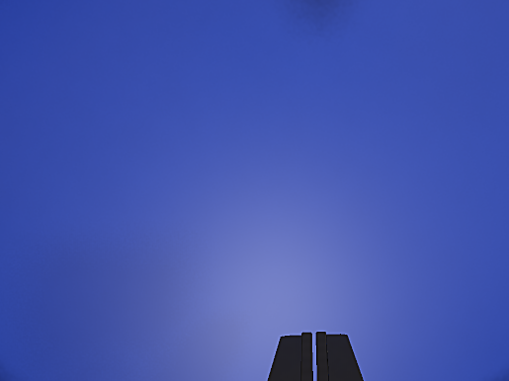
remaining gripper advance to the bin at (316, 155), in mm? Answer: 90 millimetres
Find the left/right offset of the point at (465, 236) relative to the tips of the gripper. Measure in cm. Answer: right by 5.2 centimetres
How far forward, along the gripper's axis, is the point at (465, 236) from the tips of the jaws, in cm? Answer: 9.2 centimetres
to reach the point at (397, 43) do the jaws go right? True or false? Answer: true
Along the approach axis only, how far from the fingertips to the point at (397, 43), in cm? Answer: 8.9 centimetres
